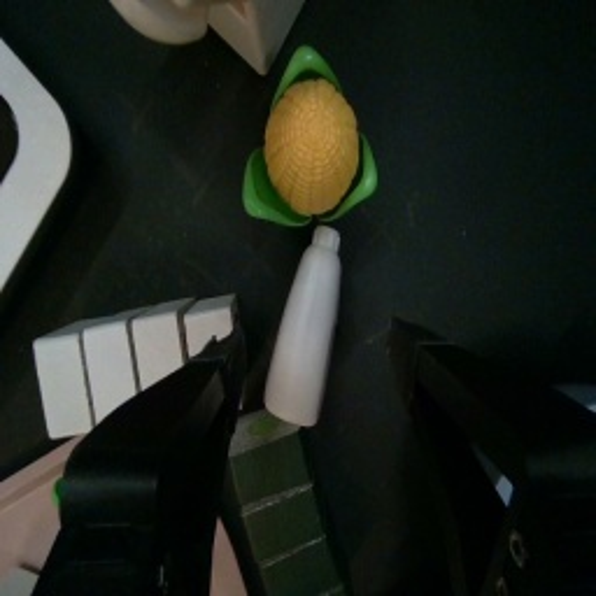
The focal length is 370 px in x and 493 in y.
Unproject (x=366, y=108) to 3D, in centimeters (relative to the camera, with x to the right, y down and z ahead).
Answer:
(3.8, -8.1, 20.8)

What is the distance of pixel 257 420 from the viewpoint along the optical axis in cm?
19.6

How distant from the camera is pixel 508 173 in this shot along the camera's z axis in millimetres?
212

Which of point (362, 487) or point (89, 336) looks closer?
point (89, 336)

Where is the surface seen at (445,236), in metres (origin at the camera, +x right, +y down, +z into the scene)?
(0.086, -0.026, 0.214)

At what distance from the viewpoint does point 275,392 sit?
16.8 centimetres

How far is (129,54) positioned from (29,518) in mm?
216

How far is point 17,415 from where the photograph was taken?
0.719 ft

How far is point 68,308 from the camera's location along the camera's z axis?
0.21 meters

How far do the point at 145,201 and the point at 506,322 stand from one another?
22.0cm

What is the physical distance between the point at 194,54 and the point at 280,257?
9.8cm

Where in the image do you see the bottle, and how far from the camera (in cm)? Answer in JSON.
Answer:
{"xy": [306, 327], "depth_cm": 16.8}

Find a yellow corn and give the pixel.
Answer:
(310, 145)

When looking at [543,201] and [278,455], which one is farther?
[543,201]

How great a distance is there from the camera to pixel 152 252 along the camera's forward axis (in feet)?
0.70

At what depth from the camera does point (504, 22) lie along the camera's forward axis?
0.21 metres

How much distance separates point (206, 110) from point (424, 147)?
0.13 meters

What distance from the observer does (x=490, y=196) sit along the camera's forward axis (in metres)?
0.21

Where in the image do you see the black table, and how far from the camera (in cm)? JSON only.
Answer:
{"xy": [501, 140], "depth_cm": 21.0}

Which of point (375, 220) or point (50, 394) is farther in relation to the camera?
point (375, 220)
